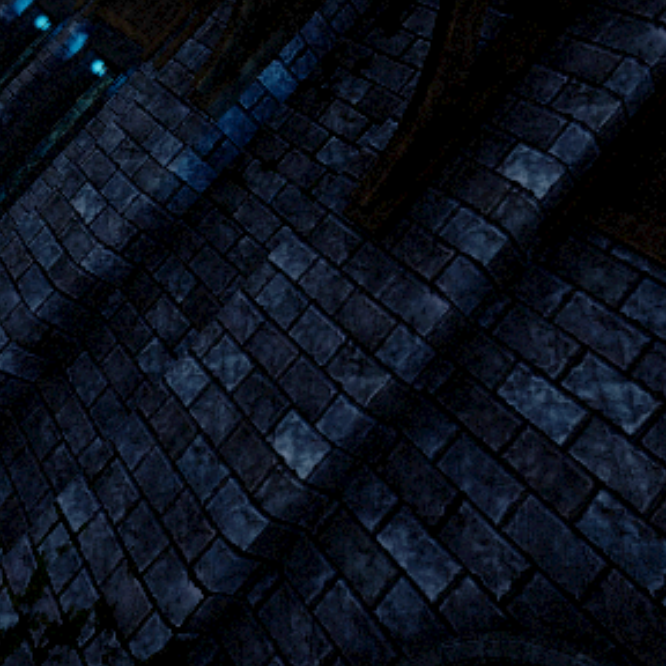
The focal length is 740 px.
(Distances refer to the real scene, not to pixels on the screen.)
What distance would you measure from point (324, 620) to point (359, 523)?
381 mm

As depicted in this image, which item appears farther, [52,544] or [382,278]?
[52,544]

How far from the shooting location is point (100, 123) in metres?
11.2

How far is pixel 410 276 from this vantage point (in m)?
3.11

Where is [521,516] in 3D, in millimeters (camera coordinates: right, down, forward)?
(713, 667, 2781)

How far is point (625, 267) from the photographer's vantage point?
9.59 ft

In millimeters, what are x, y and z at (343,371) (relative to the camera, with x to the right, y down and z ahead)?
(59, 141, 3097)

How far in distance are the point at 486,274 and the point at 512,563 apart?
1.12 metres

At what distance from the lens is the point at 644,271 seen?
2877mm

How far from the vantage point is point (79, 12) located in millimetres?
13137

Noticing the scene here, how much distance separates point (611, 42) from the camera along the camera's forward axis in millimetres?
3029

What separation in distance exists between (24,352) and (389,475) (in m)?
2.45

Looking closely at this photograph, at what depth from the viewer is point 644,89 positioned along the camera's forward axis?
2.98 m

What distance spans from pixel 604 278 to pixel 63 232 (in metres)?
3.19

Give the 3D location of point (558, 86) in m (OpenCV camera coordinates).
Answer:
(1.00, -1.09, 3.09)

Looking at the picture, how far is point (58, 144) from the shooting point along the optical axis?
39.1 feet

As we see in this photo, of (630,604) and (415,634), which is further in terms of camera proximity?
(415,634)

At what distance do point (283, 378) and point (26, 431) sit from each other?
6.44ft

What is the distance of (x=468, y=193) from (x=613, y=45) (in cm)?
91

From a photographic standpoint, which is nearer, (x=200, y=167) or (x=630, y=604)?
(x=630, y=604)

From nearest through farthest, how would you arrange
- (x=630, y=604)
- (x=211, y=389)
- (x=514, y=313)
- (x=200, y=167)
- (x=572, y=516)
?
(x=630, y=604) < (x=572, y=516) < (x=514, y=313) < (x=211, y=389) < (x=200, y=167)

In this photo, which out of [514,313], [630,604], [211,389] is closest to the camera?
[630,604]

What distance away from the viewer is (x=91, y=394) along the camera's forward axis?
4.29m
